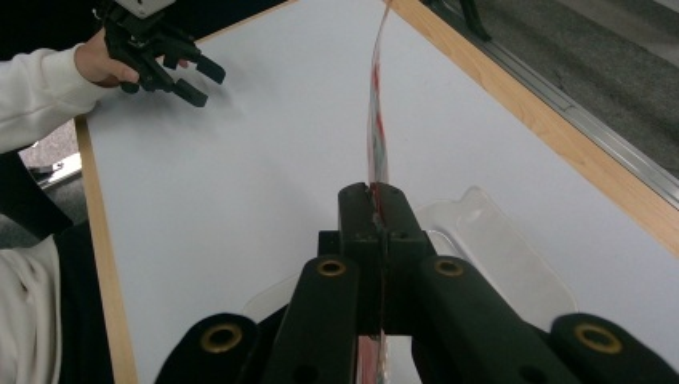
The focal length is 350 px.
> Find the depth of the container at (500, 258). Tell me briefly.
12.8 inches from the camera.
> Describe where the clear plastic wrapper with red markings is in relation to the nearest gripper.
The wrapper is held between the gripper's two black fingers.
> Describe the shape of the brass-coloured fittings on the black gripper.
Round rings
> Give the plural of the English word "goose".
Geese
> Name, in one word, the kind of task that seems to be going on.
Grasping
